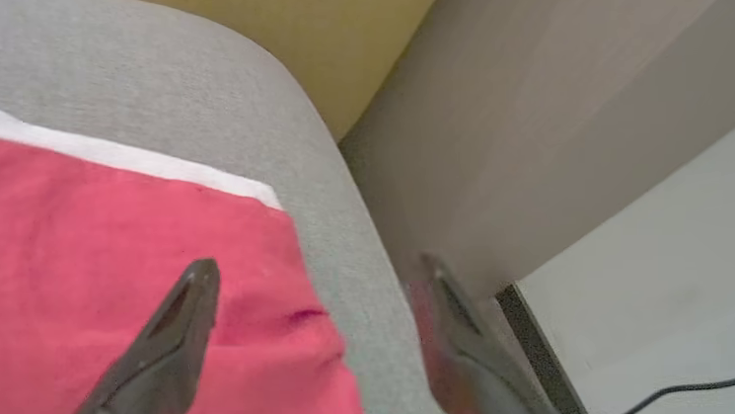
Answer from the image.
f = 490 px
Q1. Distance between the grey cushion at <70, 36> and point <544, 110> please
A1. approx. 0.370 m

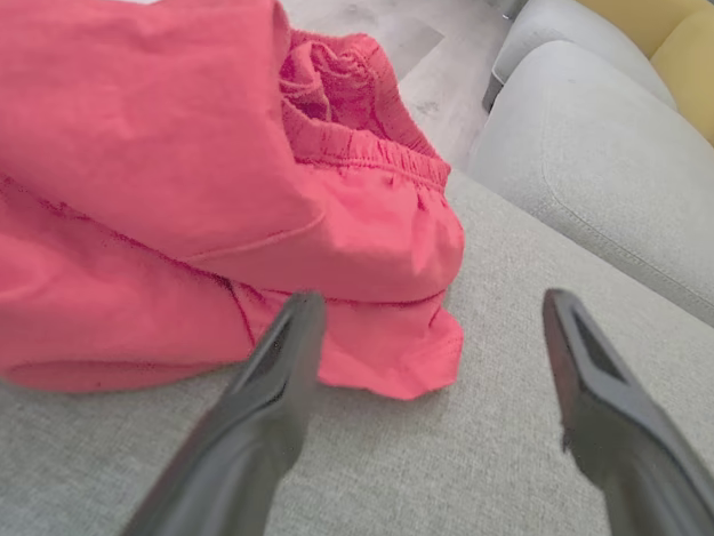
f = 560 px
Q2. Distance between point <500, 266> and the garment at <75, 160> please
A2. approx. 0.241 m

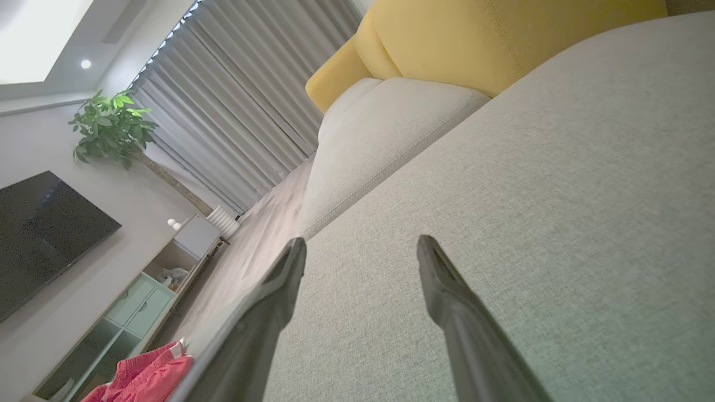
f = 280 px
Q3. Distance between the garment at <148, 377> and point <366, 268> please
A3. approx. 0.367 m

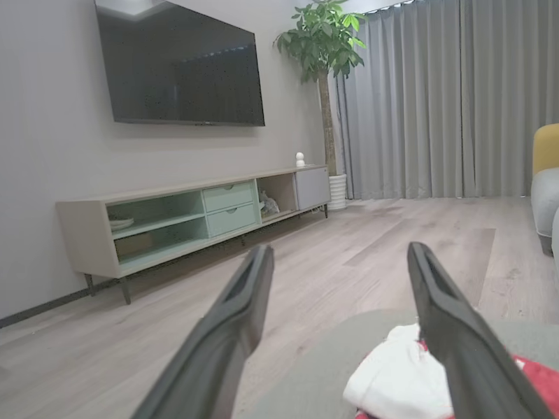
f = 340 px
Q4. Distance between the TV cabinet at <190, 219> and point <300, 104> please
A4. approx. 1.892 m

